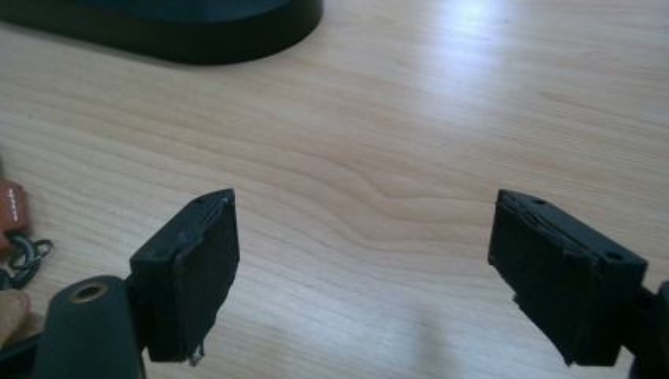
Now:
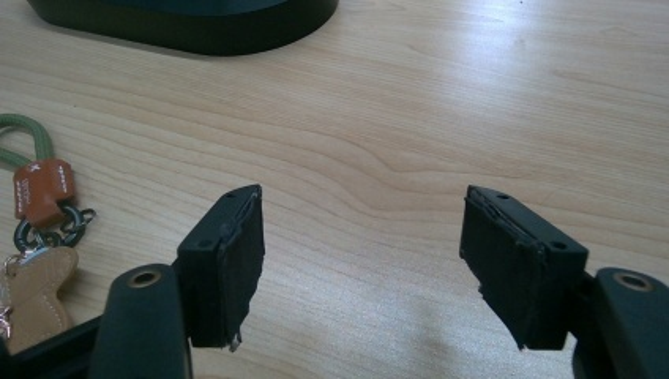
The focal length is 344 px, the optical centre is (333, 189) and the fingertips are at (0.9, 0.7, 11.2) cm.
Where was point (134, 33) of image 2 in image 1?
[103, 38]
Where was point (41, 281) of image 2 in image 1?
out of view
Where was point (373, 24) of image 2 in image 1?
[359, 37]
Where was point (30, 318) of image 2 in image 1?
out of view
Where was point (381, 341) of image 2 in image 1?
out of view
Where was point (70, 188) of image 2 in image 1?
[22, 215]
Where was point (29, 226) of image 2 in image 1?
out of view
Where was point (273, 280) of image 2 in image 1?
[253, 305]
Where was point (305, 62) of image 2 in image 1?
[290, 75]
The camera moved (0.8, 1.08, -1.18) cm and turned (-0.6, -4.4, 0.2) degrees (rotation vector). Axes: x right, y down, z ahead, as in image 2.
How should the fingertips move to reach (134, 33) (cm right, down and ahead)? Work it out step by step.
Same point in image 1: (103, 38)
Lens distortion: small
Corrected for the turn = (103, 38) rotated by (0.6, 4.4, -0.2) degrees = (138, 42)
Parallax in y = 42 - 33 = 9 px, too small to triangulate
Depth ≈ 25.7 cm
Right of the camera = (x - centre x) * depth / focal length = (134 - 333) * 25.7 / 344 = -14.9 cm
Down from the camera = (y - centre y) * depth / focal length = (33 - 189) * 25.7 / 344 = -11.7 cm
From the fingertips = (right, down, depth) - fingertips = (-14.9, -11.7, 25.7) - (0.9, 0.7, 11.2) = (-15.8, -12.4, 14.5) cm
Would the fingertips close on that exact spot? no
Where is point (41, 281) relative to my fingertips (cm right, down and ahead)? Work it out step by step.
Same point in image 1: out of view, so can't triangulate
Depth ≈ 13.8 cm
Right of the camera = (x - centre x) * depth / focal length = (41 - 333) * 13.8 / 344 = -11.7 cm
Down from the camera = (y - centre y) * depth / focal length = (281 - 189) * 13.8 / 344 = 3.7 cm
From the fingertips = (right, down, depth) - fingertips = (-11.7, 3.7, 13.8) - (0.9, 0.7, 11.2) = (-12.6, 3.0, 2.6) cm
Would the fingertips close on that exact spot? no
